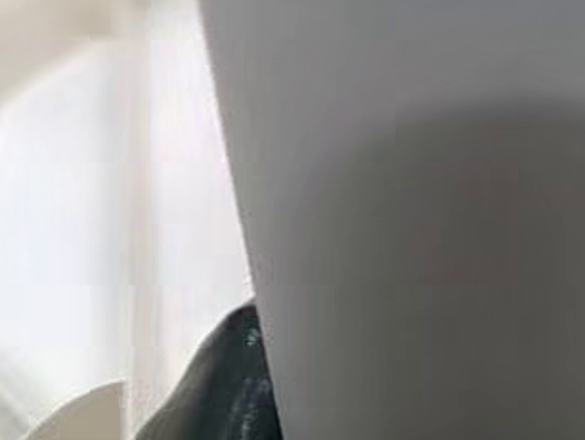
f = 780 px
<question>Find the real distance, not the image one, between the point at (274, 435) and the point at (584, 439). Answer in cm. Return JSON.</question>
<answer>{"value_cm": 2.4}</answer>
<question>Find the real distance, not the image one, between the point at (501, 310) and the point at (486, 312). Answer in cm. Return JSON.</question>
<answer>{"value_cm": 0.1}</answer>
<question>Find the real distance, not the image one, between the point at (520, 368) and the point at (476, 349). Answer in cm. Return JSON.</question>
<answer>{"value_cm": 0.3}</answer>
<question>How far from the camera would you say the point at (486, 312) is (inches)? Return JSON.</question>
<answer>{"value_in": 2.0}</answer>
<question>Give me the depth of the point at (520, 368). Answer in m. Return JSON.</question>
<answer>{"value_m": 0.051}</answer>
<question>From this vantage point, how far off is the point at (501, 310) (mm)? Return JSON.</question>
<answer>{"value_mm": 50}</answer>
